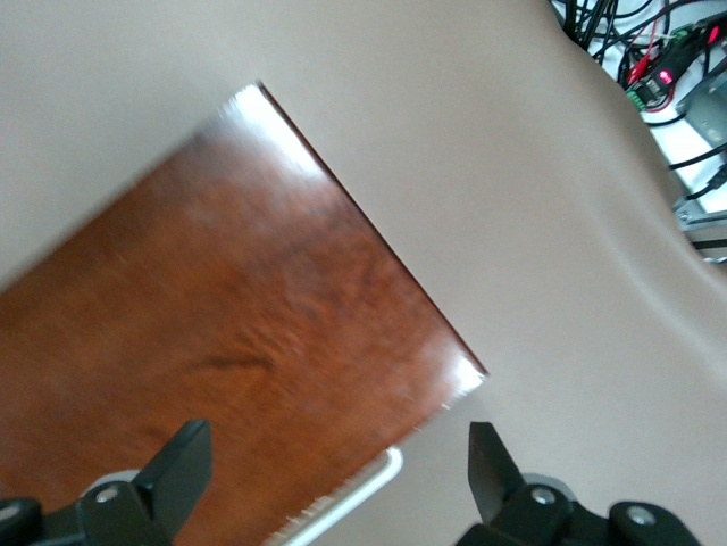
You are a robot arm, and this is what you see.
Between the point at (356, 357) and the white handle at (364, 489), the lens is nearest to the point at (356, 357).
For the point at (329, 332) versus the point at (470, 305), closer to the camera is the point at (329, 332).
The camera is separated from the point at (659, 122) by 51 cm.
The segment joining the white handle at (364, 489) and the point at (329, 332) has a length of 15 cm.
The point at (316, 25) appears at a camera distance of 51 cm.
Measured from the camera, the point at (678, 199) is 52 cm away.
